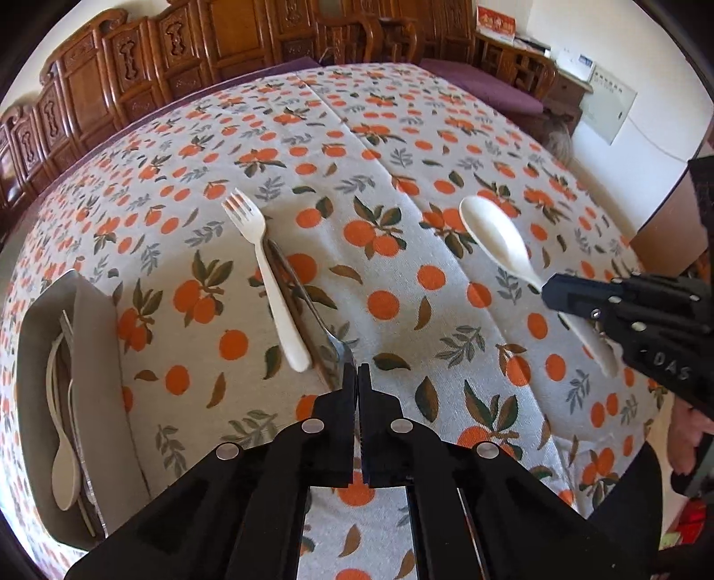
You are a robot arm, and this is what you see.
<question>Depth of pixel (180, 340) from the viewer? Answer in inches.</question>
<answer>6.3 in</answer>
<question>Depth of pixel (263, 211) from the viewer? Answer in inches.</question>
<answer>8.4 in</answer>
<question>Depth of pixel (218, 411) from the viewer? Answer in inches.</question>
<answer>5.6 in</answer>
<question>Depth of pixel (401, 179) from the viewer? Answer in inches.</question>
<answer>9.2 in</answer>
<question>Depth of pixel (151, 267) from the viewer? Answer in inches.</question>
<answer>7.4 in</answer>
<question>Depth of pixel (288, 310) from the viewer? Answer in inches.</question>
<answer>6.7 in</answer>
